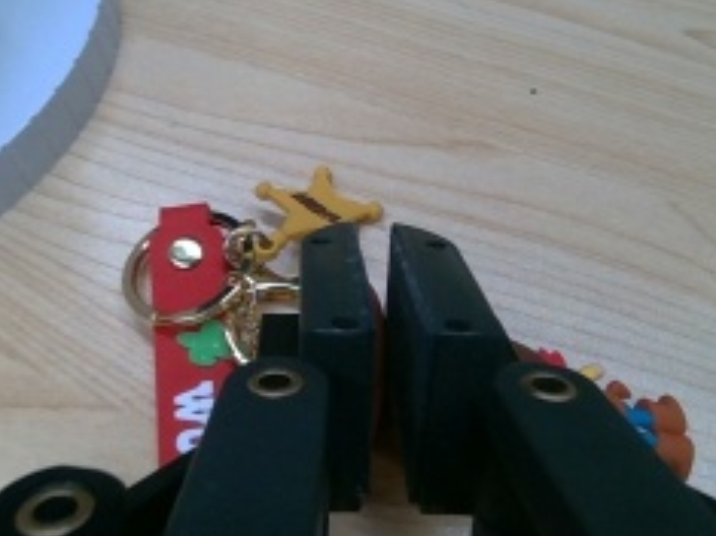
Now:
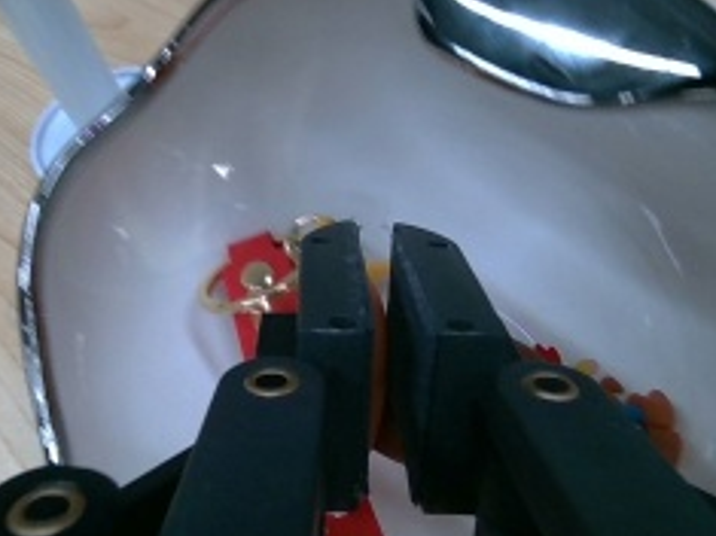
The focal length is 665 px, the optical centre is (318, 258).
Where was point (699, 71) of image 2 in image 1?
out of view
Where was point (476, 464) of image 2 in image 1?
on the gripper
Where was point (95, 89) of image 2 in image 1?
out of view
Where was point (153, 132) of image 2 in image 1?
out of view
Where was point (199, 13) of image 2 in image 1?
out of view
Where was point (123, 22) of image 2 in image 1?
out of view
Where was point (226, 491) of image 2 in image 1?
on the gripper
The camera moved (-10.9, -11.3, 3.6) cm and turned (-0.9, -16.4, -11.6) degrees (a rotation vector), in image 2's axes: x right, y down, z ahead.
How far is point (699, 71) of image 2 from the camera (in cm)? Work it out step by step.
In image 1: out of view, so can't triangulate
Depth by eye ≈ 7.4 cm
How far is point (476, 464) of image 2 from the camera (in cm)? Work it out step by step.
In image 1: it moves with the camera, so can't triangulate
Depth by eye ≈ 8.0 cm
